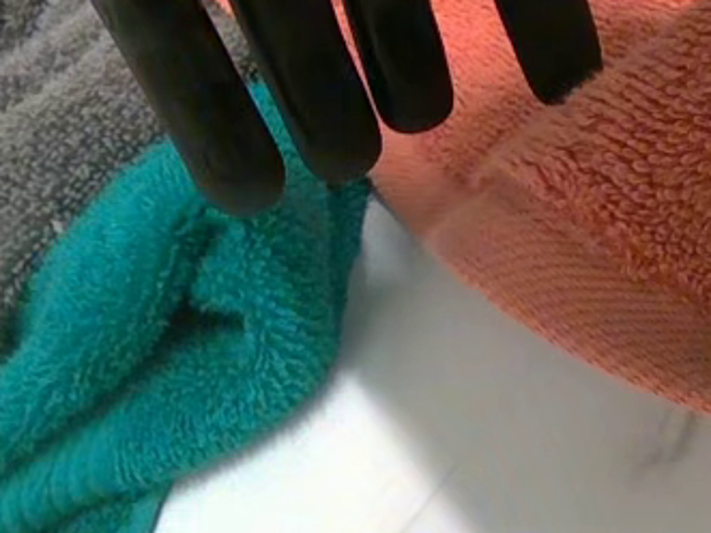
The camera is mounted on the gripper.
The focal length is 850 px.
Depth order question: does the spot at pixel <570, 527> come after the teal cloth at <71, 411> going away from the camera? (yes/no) No.
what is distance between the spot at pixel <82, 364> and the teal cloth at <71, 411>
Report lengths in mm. About 16mm.
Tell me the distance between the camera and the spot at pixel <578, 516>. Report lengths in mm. About 116mm.
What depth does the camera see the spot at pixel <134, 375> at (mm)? About 191mm.
